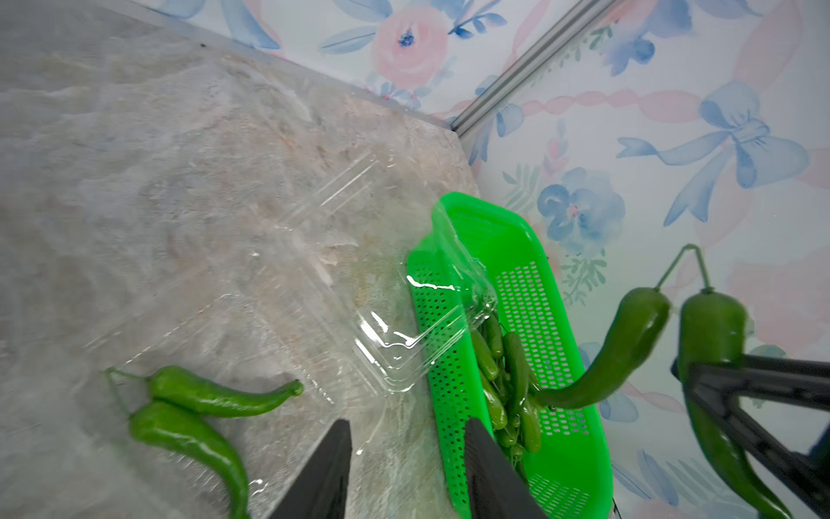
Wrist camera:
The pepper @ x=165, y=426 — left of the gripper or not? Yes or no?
Yes.
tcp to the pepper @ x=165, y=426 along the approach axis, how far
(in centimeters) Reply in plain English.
For the fingertips to be even with the pepper @ x=165, y=426, the arm must advance 5.1 cm.
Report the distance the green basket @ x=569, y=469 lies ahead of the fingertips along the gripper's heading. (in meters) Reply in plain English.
Measured along the approach axis, the fingertips are short of the green basket @ x=569, y=469 by 0.176 m.
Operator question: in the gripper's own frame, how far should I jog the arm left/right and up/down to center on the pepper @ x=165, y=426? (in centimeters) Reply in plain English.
Aligning the claw with the pepper @ x=165, y=426 in gripper coordinates takes 14.5 cm to the left and 7.0 cm down.
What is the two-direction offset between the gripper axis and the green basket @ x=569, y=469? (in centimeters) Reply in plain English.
The sideways and vertical offset from the gripper's axis to the green basket @ x=569, y=469 is 22.2 cm to the right and 33.0 cm down.
